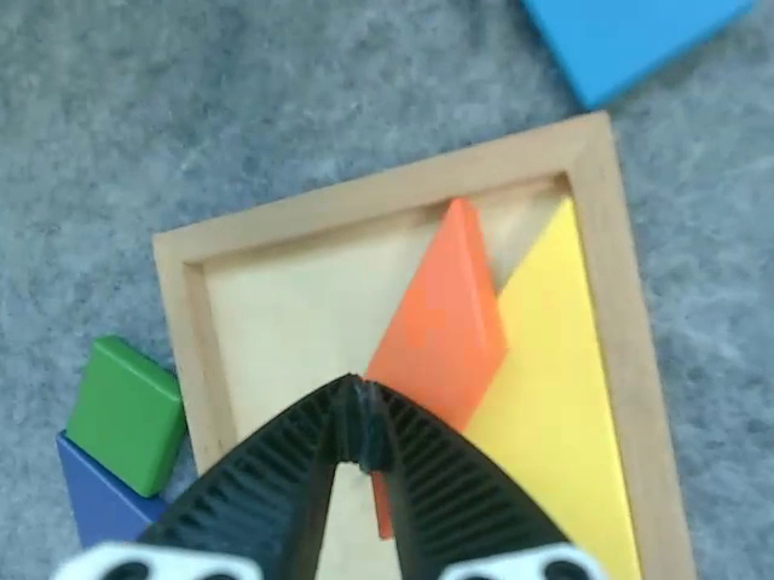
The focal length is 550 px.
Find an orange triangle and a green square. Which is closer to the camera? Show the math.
Orange triangle: pixel (439, 355), depth: about 12.8 cm
Green square: pixel (127, 419), depth: about 18.6 cm
Comparison: 12.8 < 18.6
Closer to the camera: orange triangle
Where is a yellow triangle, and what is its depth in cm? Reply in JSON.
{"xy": [541, 422], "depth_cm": 12.9}
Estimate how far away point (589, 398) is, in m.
0.125
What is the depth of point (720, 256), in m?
0.117
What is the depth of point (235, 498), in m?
0.088
